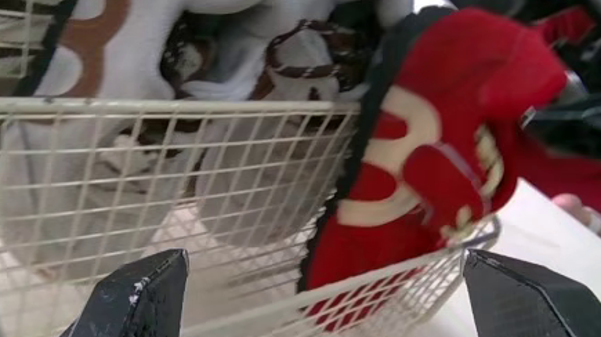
At its longest, the small red shoe at pixel column 458, row 79 measures roughly 4 inches.
The small red shoe at pixel column 458, row 79 has a width of 3 inches.
The camera depth at the small red shoe at pixel column 458, row 79 is 8 inches.
